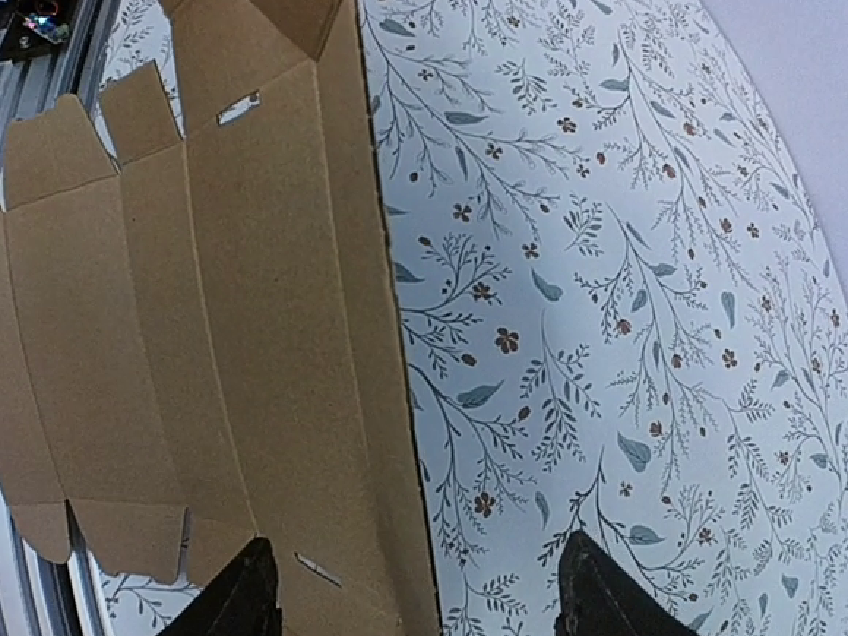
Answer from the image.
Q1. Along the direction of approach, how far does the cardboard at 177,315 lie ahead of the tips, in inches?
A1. 4.8

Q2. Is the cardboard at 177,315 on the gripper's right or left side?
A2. left

